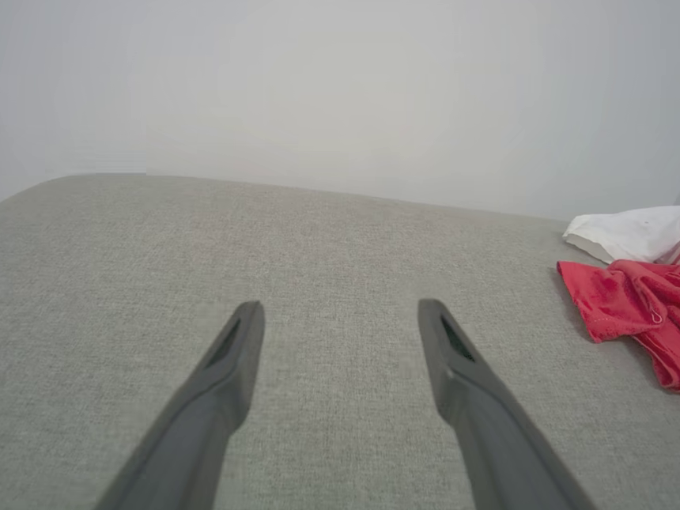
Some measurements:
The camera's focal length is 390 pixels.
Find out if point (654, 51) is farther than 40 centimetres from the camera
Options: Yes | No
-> Yes
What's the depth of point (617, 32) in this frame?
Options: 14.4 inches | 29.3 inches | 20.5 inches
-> 20.5 inches
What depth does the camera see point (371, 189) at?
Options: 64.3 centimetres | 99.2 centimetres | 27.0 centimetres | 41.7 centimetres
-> 64.3 centimetres
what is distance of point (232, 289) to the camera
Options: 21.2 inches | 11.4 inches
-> 11.4 inches
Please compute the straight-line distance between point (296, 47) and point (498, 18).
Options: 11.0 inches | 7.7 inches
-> 11.0 inches
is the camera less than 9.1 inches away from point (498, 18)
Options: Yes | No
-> No
